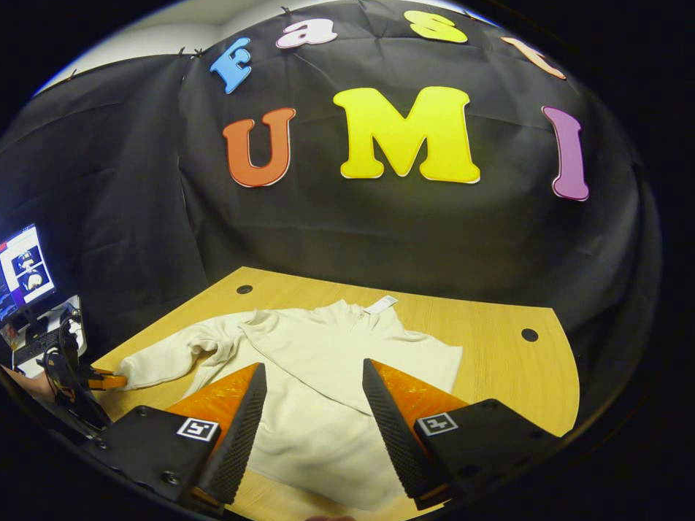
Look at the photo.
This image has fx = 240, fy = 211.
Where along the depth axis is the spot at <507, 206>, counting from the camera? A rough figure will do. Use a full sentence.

The estimated depth of the spot at <507, 206> from the camera is 49 cm.

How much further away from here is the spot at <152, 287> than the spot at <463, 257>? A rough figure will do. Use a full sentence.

Behind the spot at <463, 257>, at a greater camera distance, sits the spot at <152, 287>, by 18 cm.

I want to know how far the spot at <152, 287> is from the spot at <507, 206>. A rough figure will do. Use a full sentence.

The spot at <152, 287> and the spot at <507, 206> are 134 cm apart.

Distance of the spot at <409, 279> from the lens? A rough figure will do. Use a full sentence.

The range from the camera to the spot at <409, 279> is 67 cm.

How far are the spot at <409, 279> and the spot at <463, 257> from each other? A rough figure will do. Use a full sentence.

Measured point to point, the spot at <409, 279> and the spot at <463, 257> are 18 cm apart.

